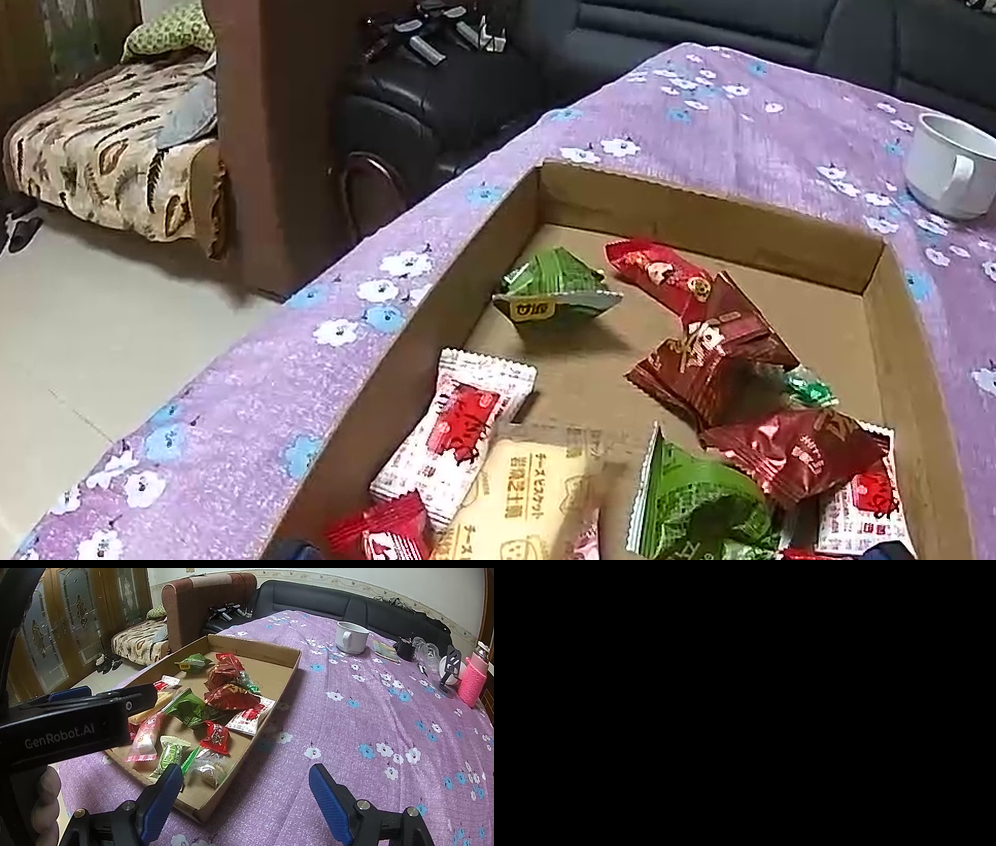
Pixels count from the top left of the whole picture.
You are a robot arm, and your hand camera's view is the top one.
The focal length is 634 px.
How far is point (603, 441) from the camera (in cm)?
23.9
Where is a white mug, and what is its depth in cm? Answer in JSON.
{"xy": [953, 165], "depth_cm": 40.7}
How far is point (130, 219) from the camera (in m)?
1.39
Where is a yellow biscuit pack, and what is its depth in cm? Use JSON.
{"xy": [505, 536], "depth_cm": 17.7}
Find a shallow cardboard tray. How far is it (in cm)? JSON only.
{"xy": [871, 258], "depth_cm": 32.7}
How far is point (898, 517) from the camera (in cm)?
20.7
